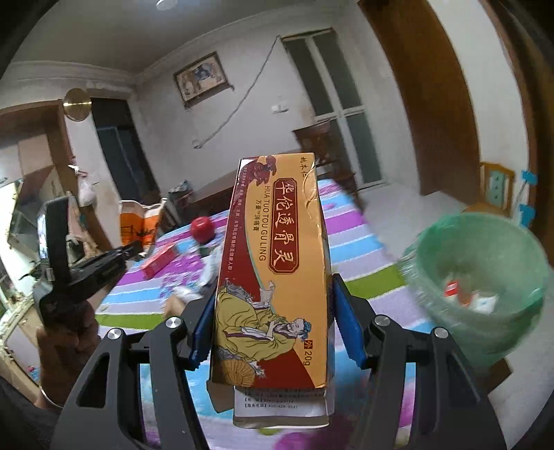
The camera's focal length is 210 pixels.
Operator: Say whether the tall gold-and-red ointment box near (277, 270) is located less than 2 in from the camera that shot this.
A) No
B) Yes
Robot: A
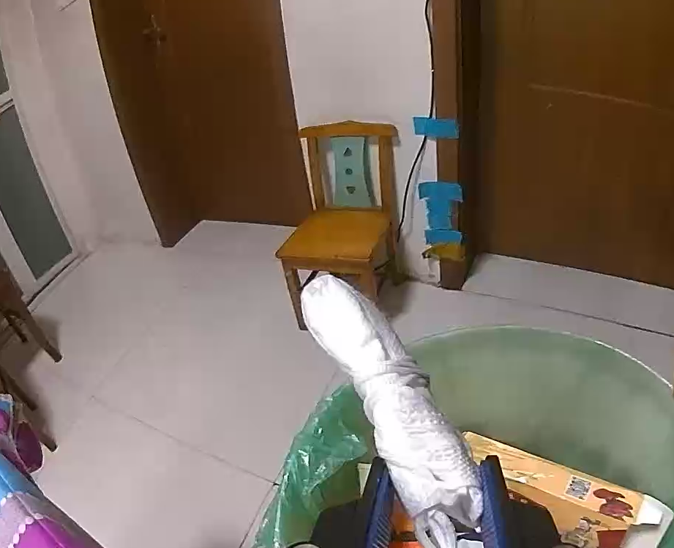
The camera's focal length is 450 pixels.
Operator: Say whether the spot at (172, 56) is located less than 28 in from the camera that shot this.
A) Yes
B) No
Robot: B
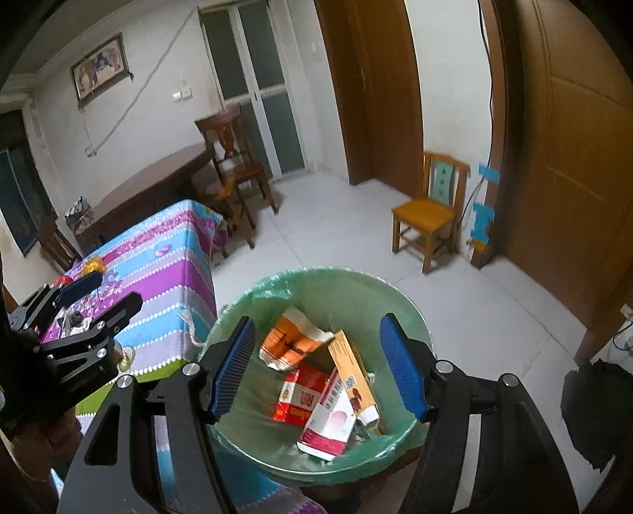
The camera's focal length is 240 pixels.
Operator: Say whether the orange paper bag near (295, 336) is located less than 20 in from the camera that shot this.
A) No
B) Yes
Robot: B
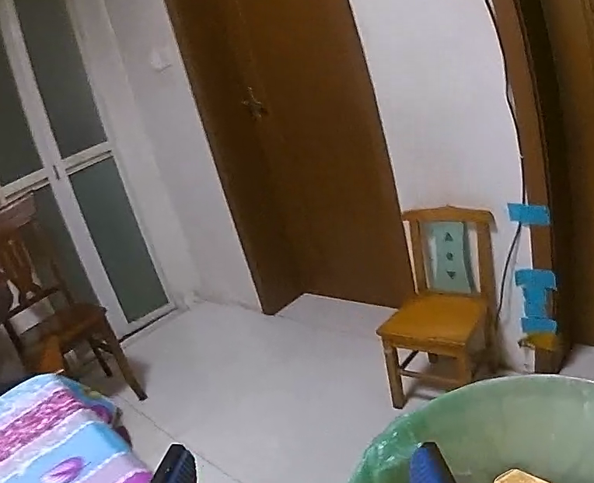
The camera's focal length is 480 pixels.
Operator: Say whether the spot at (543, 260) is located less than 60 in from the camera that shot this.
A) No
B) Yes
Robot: B
